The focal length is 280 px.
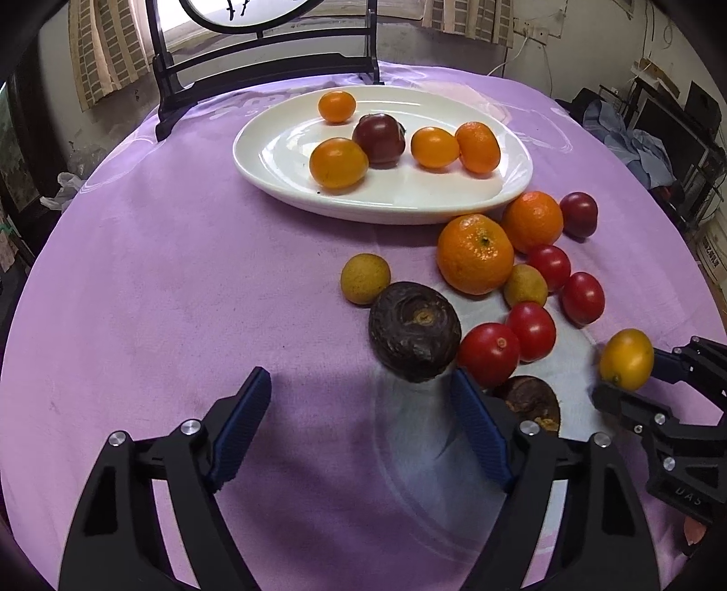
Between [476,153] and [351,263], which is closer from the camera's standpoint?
[351,263]

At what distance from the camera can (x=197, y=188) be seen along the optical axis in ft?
0.670

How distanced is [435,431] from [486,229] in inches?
4.03

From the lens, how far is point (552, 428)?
0.291ft

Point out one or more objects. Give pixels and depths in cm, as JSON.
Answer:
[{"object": "wrinkled passion fruit", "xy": [415, 331], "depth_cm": 11.7}]

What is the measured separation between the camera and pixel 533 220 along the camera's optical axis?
0.145 metres

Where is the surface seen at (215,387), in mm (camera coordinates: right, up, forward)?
(-72, -44, 121)

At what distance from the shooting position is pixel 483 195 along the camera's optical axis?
18.8cm

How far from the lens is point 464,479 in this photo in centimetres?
10.0

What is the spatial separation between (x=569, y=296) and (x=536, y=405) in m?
0.080

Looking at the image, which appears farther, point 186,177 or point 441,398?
point 186,177

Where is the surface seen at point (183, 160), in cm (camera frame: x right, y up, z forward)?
(-19.2, 15.2, 23.3)

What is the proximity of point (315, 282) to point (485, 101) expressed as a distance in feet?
1.335

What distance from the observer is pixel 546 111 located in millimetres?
339

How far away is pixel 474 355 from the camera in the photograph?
0.369 ft

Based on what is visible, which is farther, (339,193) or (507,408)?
(339,193)

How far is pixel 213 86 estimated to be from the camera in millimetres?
313

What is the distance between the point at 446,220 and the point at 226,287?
133mm
